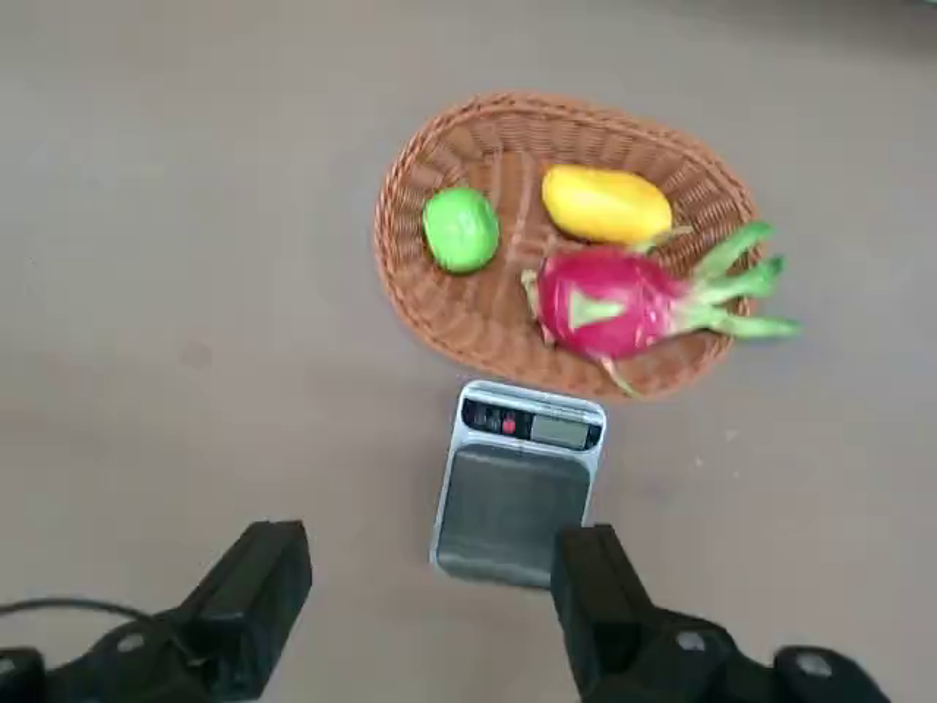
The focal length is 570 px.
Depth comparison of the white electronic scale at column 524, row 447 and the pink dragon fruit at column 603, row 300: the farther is the white electronic scale.
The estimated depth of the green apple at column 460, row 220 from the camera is 48.7 cm.
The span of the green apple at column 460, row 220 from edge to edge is 6.4 cm.
